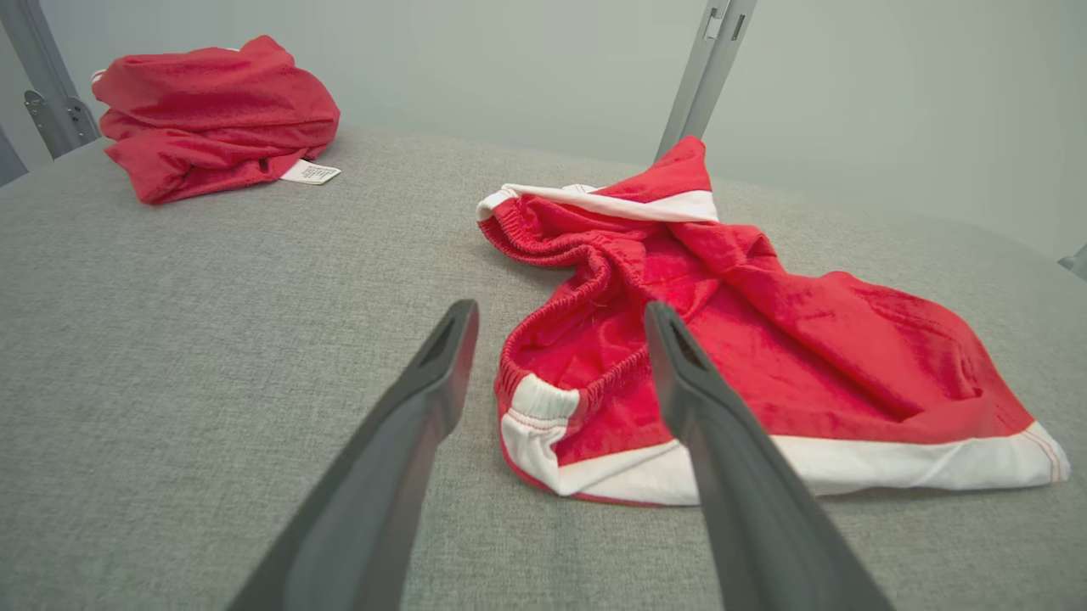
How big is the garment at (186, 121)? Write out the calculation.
True size ~ 15.1 cm
Edge pixels: (108, 137), (328, 92)
Apparent size = sqrt((328 - 108)**2 + (137 - 92)**2) = 225 px
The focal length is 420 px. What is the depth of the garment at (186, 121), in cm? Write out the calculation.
Depth = focal length * true size / apparent size = 420 * 15.1 / 225 = 28.2 cm
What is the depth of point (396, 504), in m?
0.063
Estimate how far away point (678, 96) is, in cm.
67.3
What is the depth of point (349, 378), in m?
0.179
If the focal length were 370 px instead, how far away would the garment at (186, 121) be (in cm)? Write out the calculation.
Depth = focal length * true size / apparent size = 370 * 15.1 / 225 = 24.8 cm
